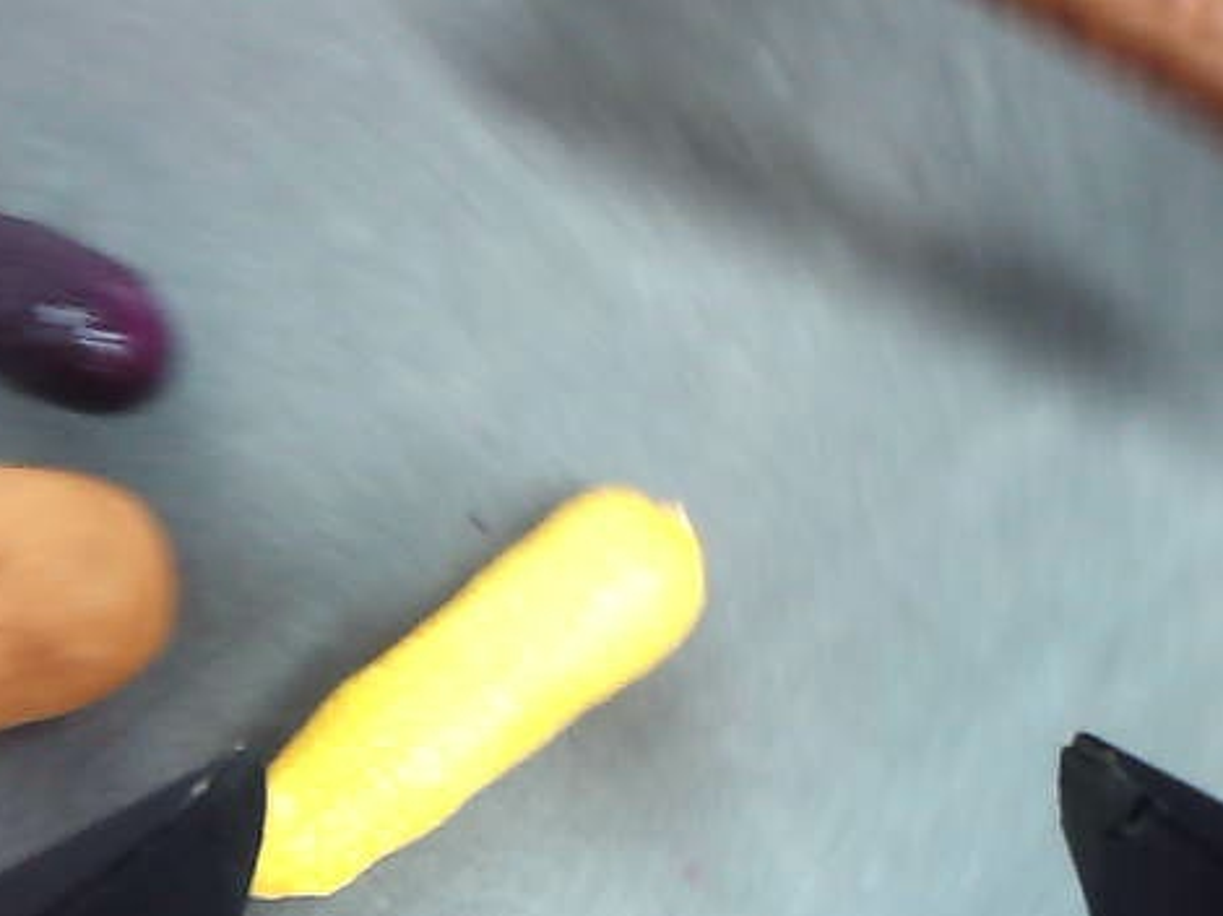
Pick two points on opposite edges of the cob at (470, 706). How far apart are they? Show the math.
Real span ~ 4.1 cm
Endpoints: (408, 630), (517, 764)
Span in the image = sqrt((517 - 408)**2 + (764 - 630)**2) = 173 px
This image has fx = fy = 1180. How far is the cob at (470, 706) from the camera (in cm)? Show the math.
Depth = focal length * real span / span in the image = 1180 * 4.1 / 173 = 28.0 cm
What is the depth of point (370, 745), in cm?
26.7
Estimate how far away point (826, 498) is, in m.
0.35
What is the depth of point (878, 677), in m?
0.33
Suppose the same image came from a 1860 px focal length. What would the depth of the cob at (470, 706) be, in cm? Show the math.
Depth = focal length * real span / span in the image = 1860 * 4.1 / 173 = 44.1 cm
